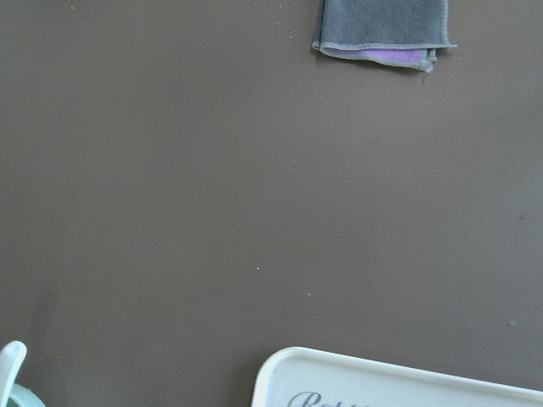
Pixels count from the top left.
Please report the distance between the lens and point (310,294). The camera is 352 mm from point (310,294).
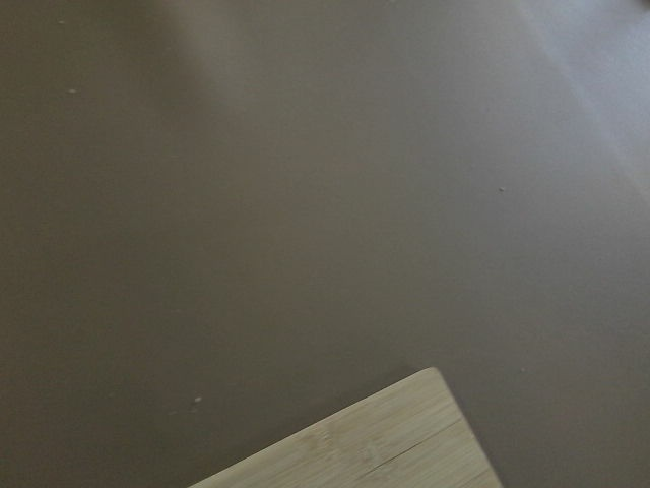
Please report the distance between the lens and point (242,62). The camera is 357 mm from point (242,62).
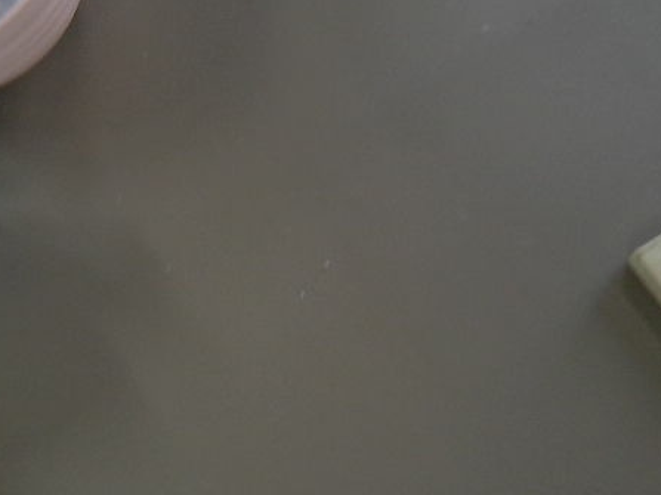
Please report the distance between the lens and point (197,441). The camera is 373 mm from point (197,441).
